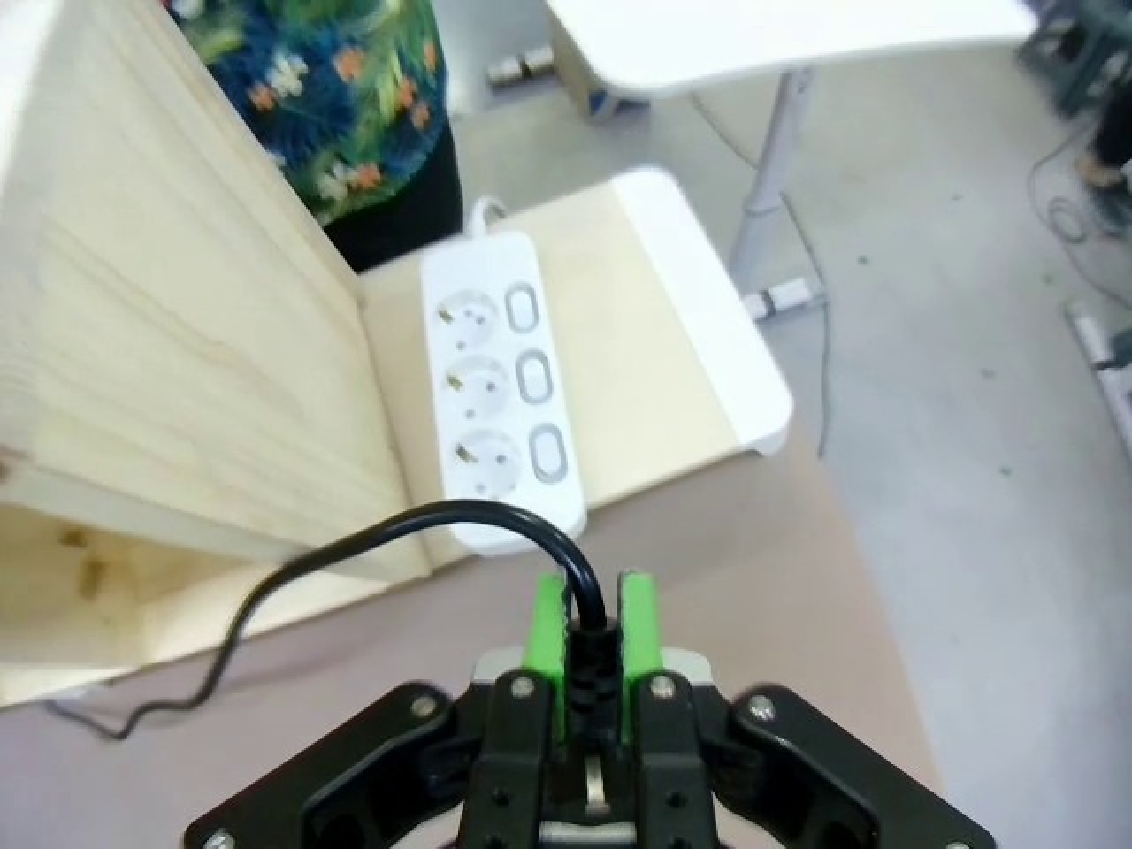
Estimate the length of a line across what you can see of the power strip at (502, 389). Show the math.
Real size ≈ 7.2 cm
Opposite edges: (432, 401), (561, 380)
Size in pixels = sqrt((561 - 432)^2 + (401 - 380)^2) = 131 px
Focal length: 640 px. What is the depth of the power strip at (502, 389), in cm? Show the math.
Distance from the camera = focal length * real size / size in pixels = 640 * 7.2 / 131 = 35.2 cm
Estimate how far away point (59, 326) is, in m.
0.105
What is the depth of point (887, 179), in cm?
150.5
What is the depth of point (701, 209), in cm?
153.1
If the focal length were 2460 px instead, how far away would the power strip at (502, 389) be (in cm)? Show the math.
Distance from the camera = focal length * real size / size in pixels = 2460 * 7.2 / 131 = 135.2 cm
